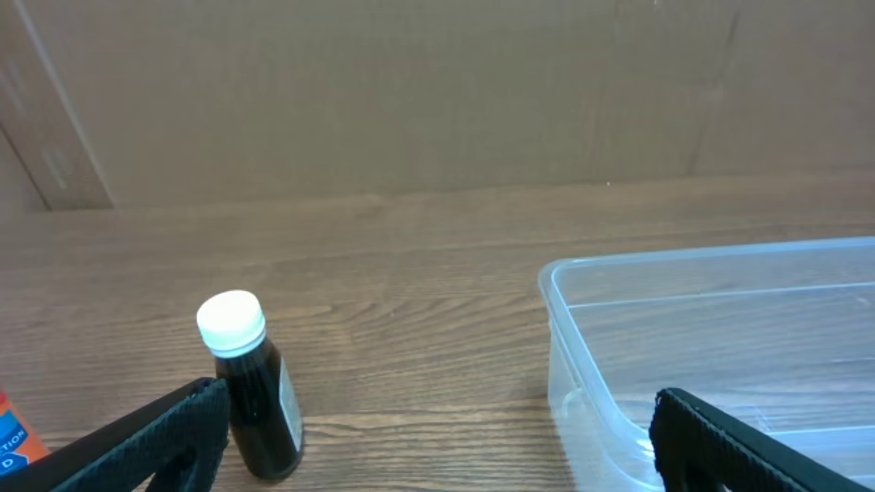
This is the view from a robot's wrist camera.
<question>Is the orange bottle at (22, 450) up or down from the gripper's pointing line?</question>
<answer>down</answer>
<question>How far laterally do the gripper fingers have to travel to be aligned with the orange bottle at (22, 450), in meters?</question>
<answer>left by 0.218 m</answer>
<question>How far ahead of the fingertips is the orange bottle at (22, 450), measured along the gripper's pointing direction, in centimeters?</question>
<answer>roughly 8.9 cm</answer>
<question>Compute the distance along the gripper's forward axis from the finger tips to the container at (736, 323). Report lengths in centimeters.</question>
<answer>roughly 17.8 cm</answer>
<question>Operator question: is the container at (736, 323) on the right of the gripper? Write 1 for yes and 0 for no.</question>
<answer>1</answer>
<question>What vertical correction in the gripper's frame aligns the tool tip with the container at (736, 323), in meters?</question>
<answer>down by 0.108 m</answer>
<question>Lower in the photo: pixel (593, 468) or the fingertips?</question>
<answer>pixel (593, 468)</answer>
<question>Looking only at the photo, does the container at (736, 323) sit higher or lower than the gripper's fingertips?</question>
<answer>higher</answer>
